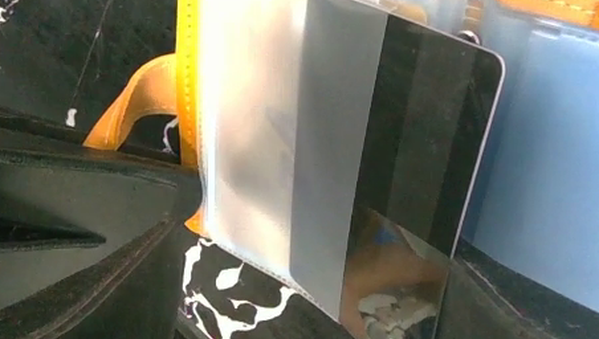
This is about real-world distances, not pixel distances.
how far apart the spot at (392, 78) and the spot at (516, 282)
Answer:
50 millimeters
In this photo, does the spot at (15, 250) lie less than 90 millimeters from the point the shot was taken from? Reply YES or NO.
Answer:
NO
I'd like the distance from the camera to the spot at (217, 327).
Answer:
220 millimeters
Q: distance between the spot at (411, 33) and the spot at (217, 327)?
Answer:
145 millimeters
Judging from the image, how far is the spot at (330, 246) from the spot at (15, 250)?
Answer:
76 millimeters
